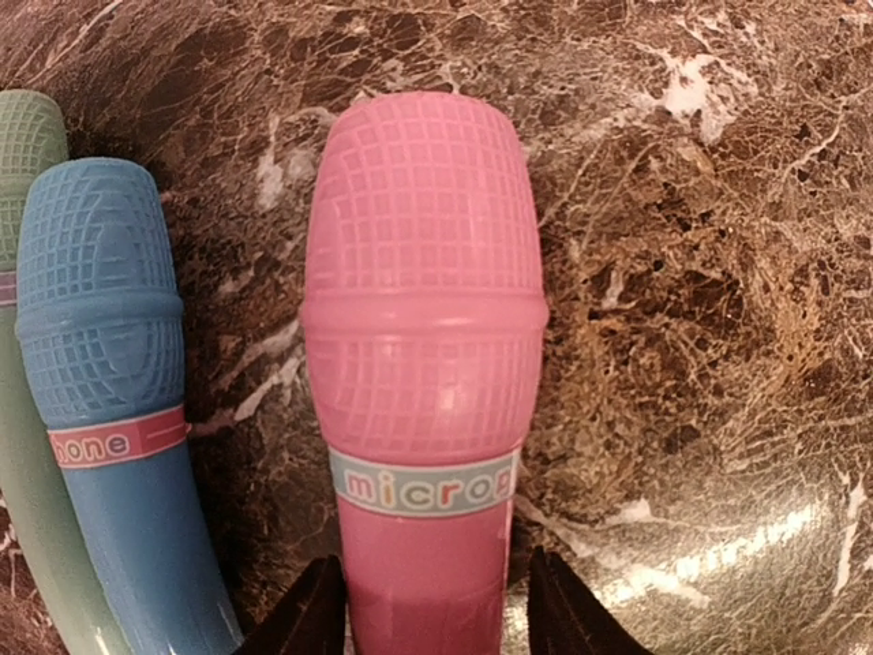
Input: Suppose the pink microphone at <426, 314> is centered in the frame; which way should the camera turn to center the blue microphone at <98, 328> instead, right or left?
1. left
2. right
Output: 1.
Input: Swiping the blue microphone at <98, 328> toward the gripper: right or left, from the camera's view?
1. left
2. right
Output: 2.
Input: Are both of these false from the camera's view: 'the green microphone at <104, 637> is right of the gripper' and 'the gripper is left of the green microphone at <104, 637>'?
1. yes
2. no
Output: 1.
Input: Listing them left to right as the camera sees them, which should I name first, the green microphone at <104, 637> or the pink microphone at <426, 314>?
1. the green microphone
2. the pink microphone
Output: 1.
